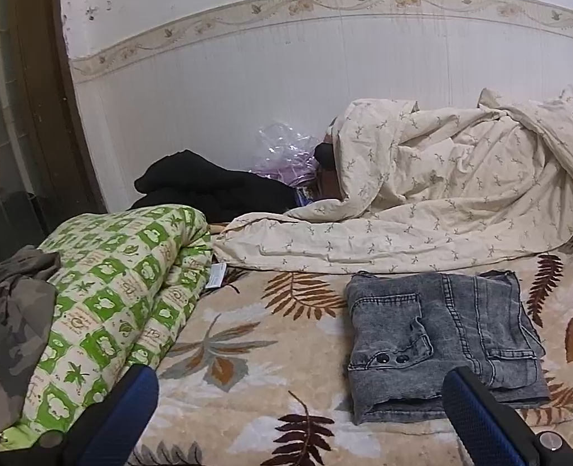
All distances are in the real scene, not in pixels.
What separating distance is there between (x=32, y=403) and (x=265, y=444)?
0.243 m

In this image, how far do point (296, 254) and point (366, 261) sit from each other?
12.6 centimetres

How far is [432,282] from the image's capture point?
0.424 meters

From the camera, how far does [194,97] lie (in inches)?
39.31

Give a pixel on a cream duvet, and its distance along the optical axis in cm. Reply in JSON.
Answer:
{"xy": [447, 185], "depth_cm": 64.4}

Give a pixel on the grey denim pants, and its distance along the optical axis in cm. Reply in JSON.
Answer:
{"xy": [445, 341], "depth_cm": 33.1}

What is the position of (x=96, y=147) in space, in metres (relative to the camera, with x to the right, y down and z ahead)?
(-0.694, -0.324, 1.087)

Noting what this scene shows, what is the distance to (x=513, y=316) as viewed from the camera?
1.168 feet

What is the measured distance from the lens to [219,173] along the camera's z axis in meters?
0.787

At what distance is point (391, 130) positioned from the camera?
0.623 m

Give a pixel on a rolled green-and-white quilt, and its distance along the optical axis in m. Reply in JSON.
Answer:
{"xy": [112, 313], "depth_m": 0.351}

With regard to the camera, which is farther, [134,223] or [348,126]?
[348,126]

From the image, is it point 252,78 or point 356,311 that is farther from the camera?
point 252,78

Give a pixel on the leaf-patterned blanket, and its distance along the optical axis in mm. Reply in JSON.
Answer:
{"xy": [280, 431], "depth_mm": 319}

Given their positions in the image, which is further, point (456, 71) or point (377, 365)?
point (456, 71)

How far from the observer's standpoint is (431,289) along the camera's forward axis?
0.419 m

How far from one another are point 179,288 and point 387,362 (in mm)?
332

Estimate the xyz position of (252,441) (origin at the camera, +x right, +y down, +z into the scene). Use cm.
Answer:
(-3.7, 21.6, 30.9)

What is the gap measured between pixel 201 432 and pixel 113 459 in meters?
0.298

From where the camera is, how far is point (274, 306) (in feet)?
1.701

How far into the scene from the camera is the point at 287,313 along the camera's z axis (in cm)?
50.0
